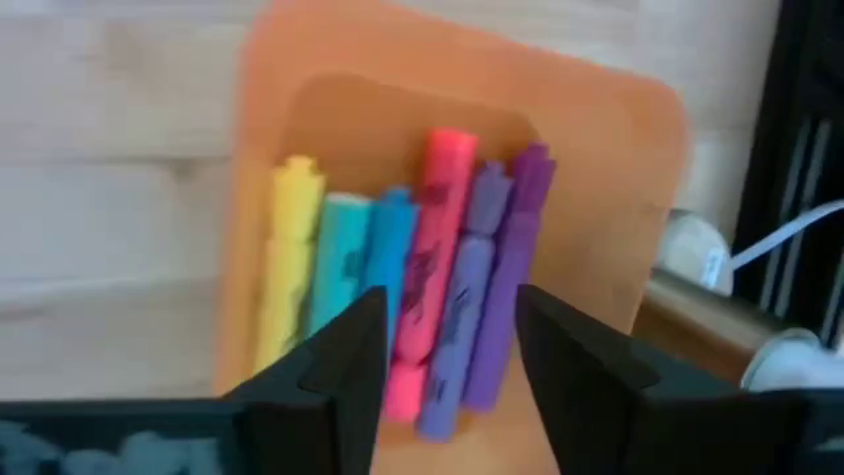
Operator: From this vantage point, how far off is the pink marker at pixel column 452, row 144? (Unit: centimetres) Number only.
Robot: 16.0
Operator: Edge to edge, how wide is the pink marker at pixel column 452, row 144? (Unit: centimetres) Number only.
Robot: 1.7
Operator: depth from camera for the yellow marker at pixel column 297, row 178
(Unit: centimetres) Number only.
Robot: 15.1
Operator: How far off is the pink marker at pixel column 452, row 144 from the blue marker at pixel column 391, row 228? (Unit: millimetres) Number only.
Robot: 39
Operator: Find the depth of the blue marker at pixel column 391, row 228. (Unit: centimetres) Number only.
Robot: 16.1
